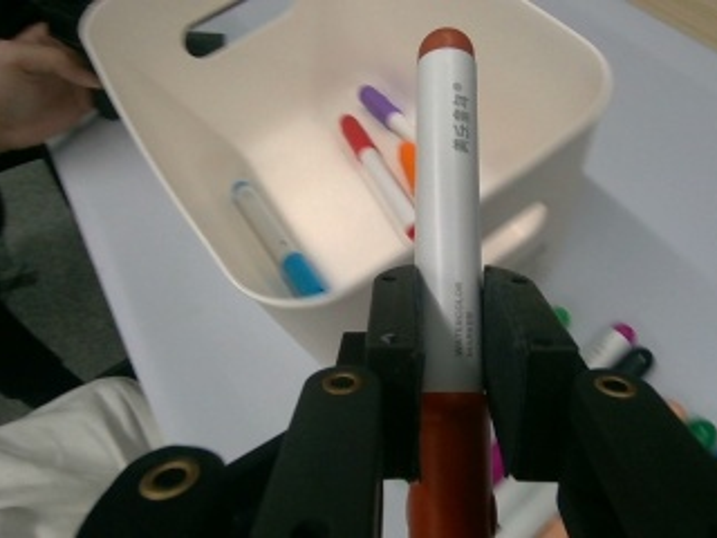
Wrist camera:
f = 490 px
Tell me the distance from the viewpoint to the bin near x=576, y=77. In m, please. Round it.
0.21 metres

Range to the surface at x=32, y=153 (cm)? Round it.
51 centimetres

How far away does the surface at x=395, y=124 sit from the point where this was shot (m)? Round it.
0.38 metres

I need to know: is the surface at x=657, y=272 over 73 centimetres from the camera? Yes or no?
No

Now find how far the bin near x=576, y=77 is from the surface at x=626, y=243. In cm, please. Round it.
14 centimetres

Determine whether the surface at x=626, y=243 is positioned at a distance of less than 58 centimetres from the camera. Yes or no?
Yes

